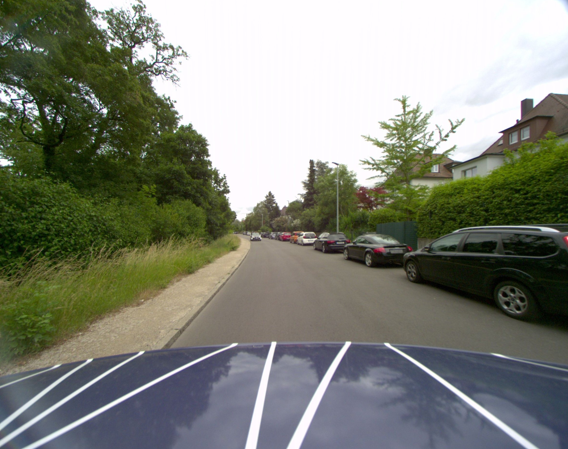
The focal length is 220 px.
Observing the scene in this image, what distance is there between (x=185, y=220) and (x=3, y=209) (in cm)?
883

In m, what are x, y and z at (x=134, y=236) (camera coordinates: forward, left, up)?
(7.44, 5.21, -0.43)

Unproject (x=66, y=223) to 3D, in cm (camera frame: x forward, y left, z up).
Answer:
(482, 498, 3)

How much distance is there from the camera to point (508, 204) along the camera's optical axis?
7182 millimetres

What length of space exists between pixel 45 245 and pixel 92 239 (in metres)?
1.23

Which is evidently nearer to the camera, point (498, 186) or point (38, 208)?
point (38, 208)

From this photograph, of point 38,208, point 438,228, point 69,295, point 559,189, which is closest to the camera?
point 69,295

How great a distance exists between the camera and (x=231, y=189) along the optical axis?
157 ft

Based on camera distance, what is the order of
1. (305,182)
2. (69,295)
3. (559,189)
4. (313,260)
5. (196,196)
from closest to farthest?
1. (69,295)
2. (559,189)
3. (313,260)
4. (196,196)
5. (305,182)

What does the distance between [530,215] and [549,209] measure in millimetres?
650

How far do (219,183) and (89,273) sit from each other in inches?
1678

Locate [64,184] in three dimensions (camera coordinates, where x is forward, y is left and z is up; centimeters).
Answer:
(865, 898, 162)

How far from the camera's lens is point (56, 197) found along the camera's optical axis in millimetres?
4649

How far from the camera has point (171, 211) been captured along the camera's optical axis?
38.9ft

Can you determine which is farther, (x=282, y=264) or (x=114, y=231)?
(x=282, y=264)

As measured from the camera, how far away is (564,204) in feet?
20.6

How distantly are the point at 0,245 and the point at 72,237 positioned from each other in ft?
4.18

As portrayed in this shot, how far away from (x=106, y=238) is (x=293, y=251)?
43.8 ft

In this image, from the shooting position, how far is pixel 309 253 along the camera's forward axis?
16017 millimetres

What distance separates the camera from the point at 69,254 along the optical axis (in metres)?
4.68

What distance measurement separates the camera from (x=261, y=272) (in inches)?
361

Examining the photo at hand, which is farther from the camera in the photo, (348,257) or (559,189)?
(348,257)

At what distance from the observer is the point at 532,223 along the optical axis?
268 inches
